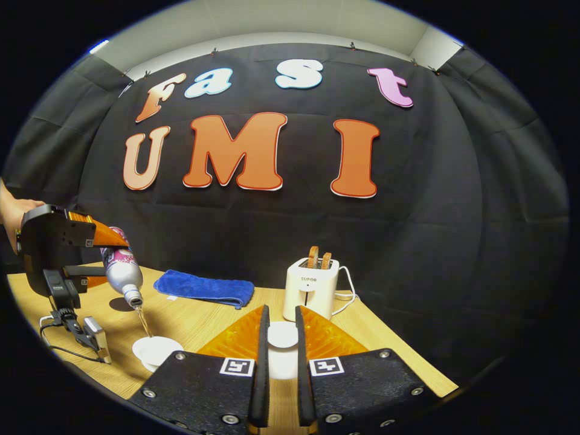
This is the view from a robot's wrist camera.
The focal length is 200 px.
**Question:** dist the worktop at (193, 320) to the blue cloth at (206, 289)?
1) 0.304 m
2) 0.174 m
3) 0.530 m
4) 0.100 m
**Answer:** 2)

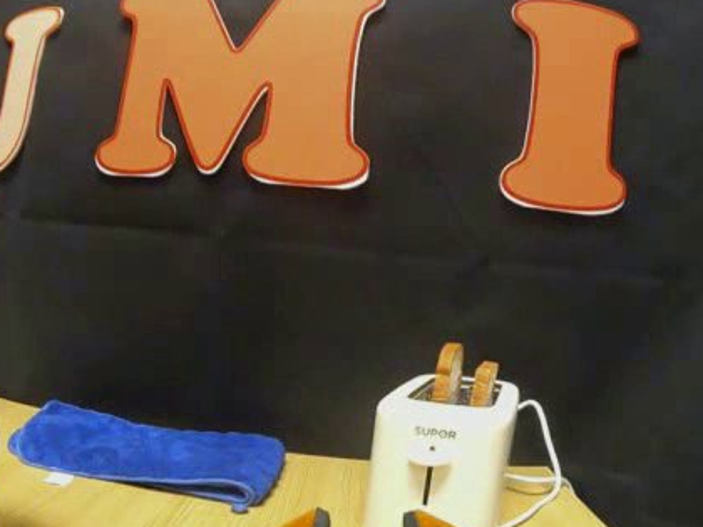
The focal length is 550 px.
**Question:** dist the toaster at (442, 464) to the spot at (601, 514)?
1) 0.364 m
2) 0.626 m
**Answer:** 1)

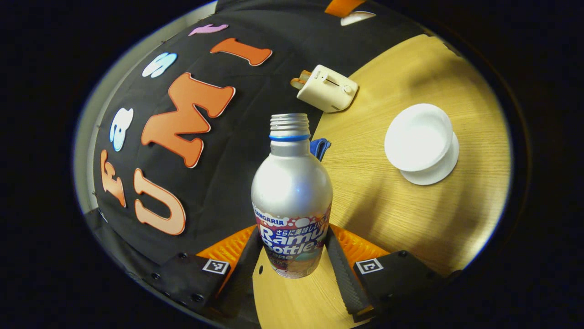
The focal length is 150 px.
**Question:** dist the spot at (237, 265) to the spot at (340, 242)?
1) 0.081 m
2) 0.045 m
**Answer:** 1)

